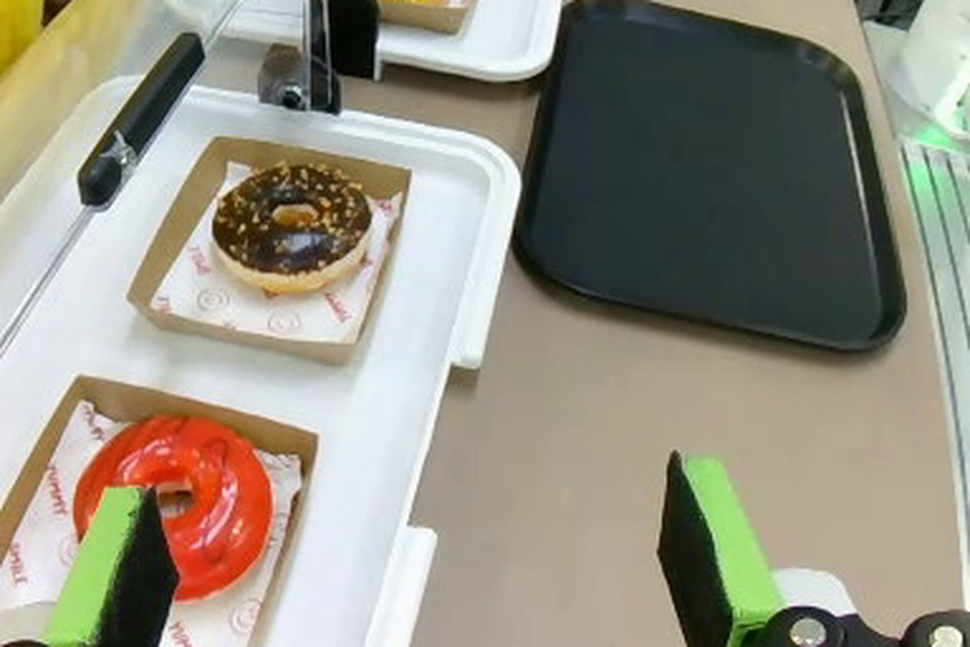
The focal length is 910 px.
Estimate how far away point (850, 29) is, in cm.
76.2
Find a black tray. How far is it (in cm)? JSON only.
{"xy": [700, 178], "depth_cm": 61.0}
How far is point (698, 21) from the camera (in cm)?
73.2
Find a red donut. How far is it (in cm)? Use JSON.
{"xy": [188, 456], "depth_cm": 40.7}
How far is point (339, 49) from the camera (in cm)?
65.8
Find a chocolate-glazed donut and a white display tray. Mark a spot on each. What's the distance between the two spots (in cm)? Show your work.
Chocolate-glazed donut: pixel (296, 223), depth ≈ 53.0 cm
White display tray: pixel (508, 39), depth ≈ 70.3 cm
Difference across the image ≈ 21.7 cm
Depth difference = 70.3 - 53.0 = 17.3 cm
Total distance = sqrt(difference across the image^2 + depth difference^2) = sqrt(21.7^2 + 17.3^2) = 27.8 cm
